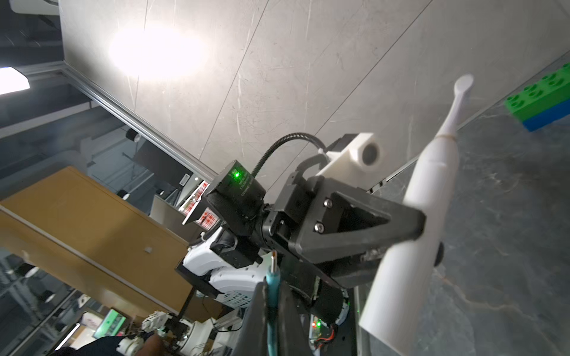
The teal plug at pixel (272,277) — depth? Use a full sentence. Looking through the camera, the teal plug at pixel (272,277) is about 8.6 cm away.
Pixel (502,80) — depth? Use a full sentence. Looking through the camera, pixel (502,80) is about 36.9 cm away.
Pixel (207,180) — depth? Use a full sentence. Looking through the camera, pixel (207,180) is about 68.3 cm away.
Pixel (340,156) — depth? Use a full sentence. Looking through the camera, pixel (340,156) is about 20.6 cm away.
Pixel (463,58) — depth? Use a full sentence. Looking through the camera, pixel (463,58) is about 36.9 cm away.
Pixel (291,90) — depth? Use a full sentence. Looking through the camera, pixel (291,90) is about 49.3 cm away.
